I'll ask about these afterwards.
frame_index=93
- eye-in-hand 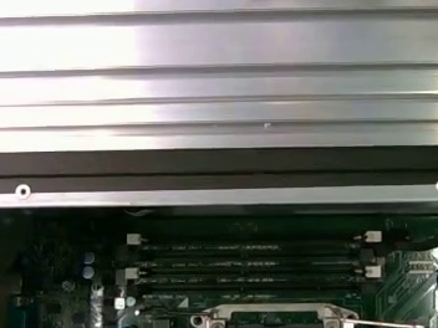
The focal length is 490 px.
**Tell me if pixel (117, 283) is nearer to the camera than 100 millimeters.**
no

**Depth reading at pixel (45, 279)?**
roughly 316 millimeters

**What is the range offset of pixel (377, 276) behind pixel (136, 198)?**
roughly 109 millimeters

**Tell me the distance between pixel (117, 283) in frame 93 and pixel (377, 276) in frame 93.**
roughly 159 millimeters

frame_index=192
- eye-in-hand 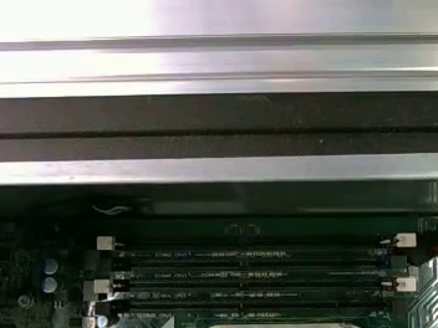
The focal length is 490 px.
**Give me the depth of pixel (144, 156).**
roughly 105 millimeters

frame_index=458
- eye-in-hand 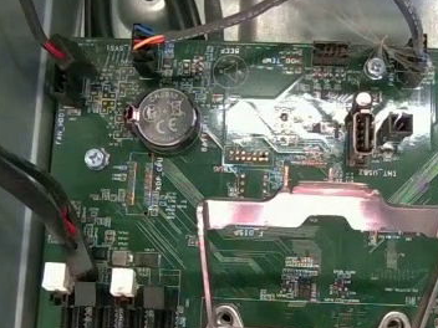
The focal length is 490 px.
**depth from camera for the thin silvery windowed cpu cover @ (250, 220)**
roughly 115 millimeters

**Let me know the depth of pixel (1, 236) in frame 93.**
roughly 260 millimeters

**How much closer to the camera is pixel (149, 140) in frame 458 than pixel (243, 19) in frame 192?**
130 millimeters

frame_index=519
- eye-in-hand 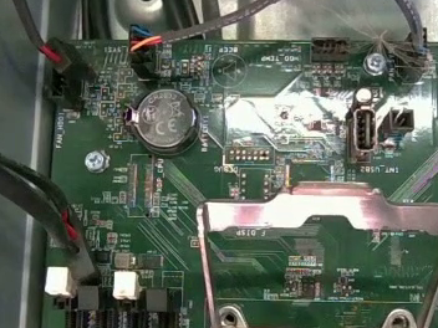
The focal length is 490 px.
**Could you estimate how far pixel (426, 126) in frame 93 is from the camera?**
roughly 329 millimeters

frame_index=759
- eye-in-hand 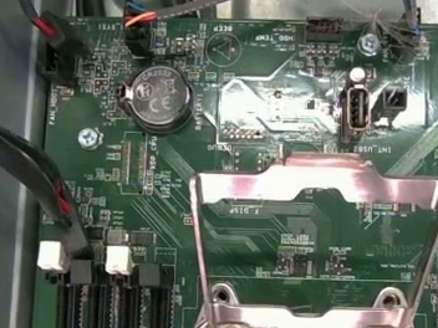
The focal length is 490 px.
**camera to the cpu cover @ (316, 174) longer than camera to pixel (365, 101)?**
no

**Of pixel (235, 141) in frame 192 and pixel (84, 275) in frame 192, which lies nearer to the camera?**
pixel (235, 141) in frame 192

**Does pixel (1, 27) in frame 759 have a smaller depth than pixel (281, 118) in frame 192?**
no

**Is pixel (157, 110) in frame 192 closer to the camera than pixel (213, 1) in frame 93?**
yes

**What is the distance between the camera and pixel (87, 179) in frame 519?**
roughly 174 millimeters

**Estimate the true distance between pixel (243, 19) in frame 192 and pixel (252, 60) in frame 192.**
roughly 25 millimeters

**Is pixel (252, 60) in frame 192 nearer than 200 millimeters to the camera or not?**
no

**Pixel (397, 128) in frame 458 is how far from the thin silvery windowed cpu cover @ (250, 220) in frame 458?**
roughly 71 millimeters

